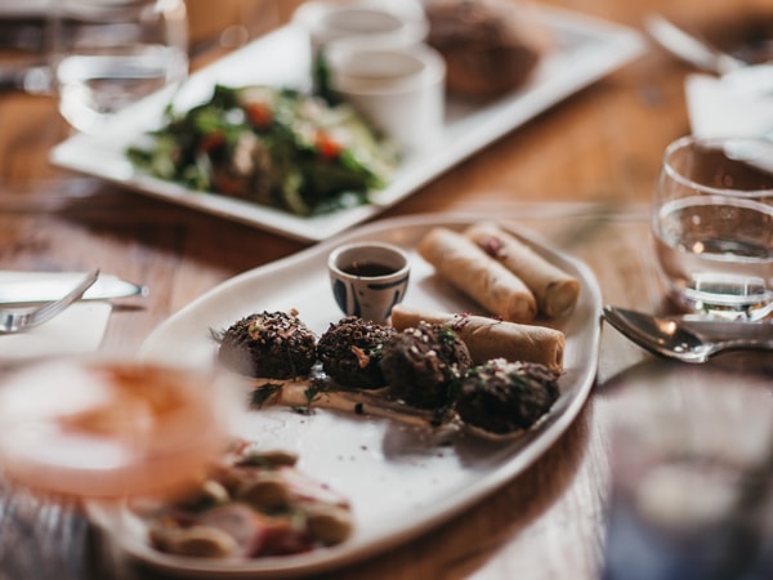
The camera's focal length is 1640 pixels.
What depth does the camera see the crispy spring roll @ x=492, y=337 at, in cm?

83.5 cm

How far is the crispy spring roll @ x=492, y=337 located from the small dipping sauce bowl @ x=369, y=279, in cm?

7.9 cm

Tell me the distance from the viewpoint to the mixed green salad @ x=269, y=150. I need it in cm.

104.7 cm

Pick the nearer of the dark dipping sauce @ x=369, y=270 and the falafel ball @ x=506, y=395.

the falafel ball

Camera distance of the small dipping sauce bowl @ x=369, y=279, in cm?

87.1 cm

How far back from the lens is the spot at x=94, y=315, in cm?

88.7 cm

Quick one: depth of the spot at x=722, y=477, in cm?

78.3 cm

